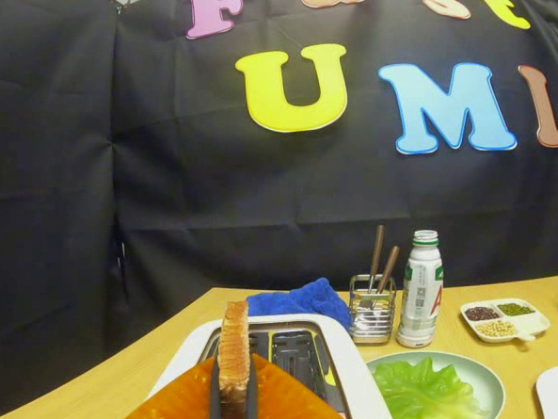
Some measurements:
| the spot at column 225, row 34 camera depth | 83.1 centimeters |
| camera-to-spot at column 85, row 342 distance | 72.7 centimeters |
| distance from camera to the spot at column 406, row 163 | 73.8 centimeters |
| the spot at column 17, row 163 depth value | 58.0 centimeters |
